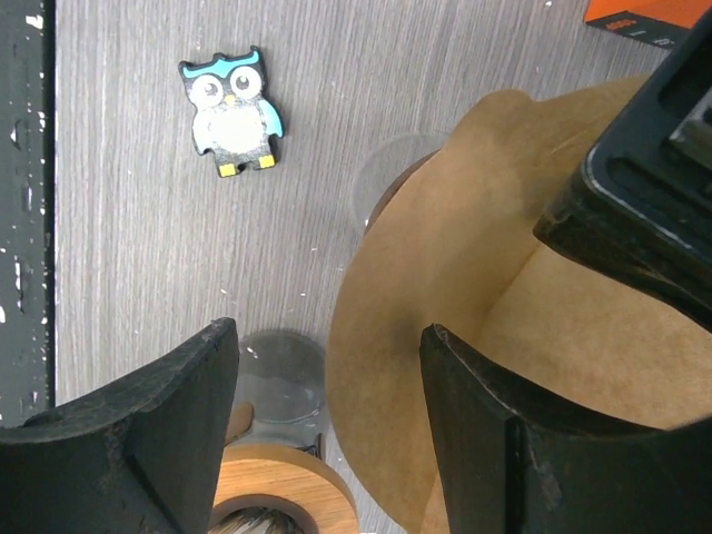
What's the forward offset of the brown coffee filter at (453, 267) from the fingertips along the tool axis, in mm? 7 mm or so.
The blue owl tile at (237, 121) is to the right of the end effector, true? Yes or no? no
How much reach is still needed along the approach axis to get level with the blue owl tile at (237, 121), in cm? Estimated 17 cm.
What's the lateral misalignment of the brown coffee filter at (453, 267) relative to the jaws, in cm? 4 cm to the right, approximately.
